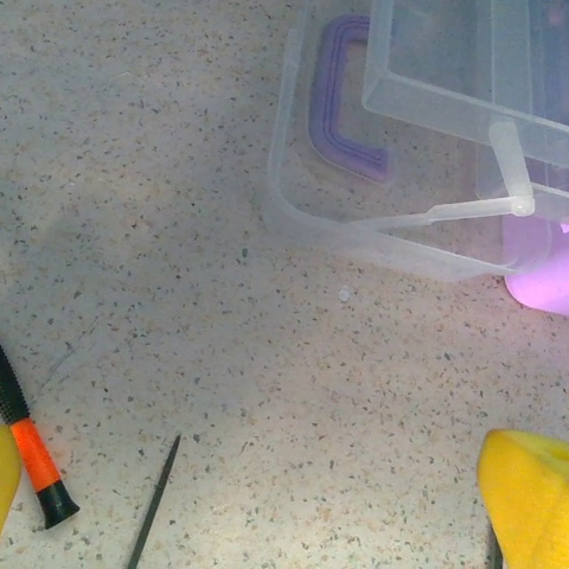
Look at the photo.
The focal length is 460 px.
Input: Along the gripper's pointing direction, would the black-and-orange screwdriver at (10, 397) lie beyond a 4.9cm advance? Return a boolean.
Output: True
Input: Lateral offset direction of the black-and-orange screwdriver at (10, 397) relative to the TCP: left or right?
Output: Left.
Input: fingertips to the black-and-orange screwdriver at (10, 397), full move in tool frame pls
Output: Left: 10.9cm, down: 7.0cm, forward: 9.5cm.
